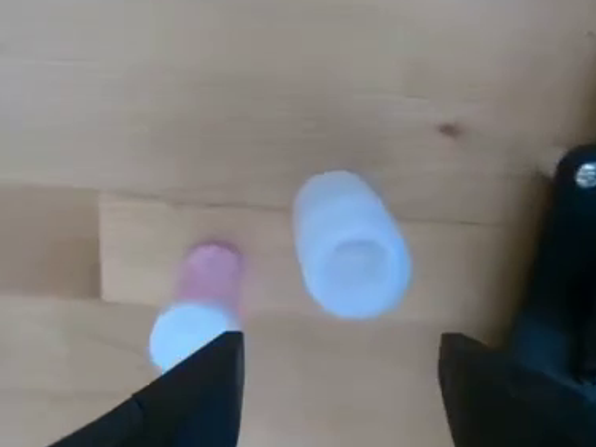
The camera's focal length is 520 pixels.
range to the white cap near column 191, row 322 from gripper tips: 5.9cm
